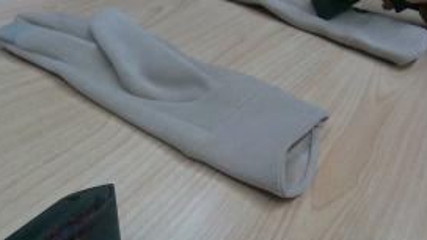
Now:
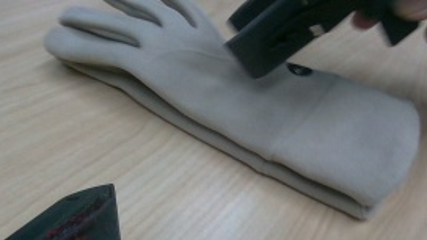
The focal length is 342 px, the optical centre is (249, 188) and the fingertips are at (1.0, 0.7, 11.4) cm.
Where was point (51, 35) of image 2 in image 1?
[2, 29]
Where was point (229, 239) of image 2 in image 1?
[197, 231]
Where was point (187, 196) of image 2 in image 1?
[153, 190]
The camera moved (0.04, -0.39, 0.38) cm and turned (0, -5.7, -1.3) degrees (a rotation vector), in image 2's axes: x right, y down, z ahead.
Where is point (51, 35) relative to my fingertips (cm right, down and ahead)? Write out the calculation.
Same point in image 1: (2, 29)
Lens distortion: small
Without the rotation = (2, 29) rotated by (0, 5.7, 1.3) degrees = (54, 34)
Disparity in x = 54 - 51 = 3 px, too small to triangulate
Estimated depth ≈ 22.7 cm
Right of the camera ≈ -13.4 cm
Down from the camera ≈ -10.3 cm
From the fingertips = (right, down, depth) - fingertips = (-13.4, -10.3, 22.7) - (1.0, 0.7, 11.4) = (-14.4, -11.0, 11.3) cm
Is that point where the fingertips would close? no
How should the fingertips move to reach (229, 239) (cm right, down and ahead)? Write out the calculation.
Same point in image 1: (197, 231)
Lens distortion: small
Without the rotation = (197, 231) rotated by (0, 5.7, 1.3) degrees = (230, 230)
Disparity in y = 230 - 239 = -9 px, too small to triangulate
Estimated depth ≈ 15.3 cm
Right of the camera = (x - centre x) × depth / focal length = (229 - 249) × 15.3 / 342 = -0.9 cm
Down from the camera = (y - centre y) × depth / focal length = (239 - 188) × 15.3 / 342 = 2.3 cm
From the fingertips = (right, down, depth) - fingertips = (-0.9, 2.3, 15.3) - (1.0, 0.7, 11.4) = (-1.9, 1.6, 3.9) cm
Is that point where the fingertips would close? no
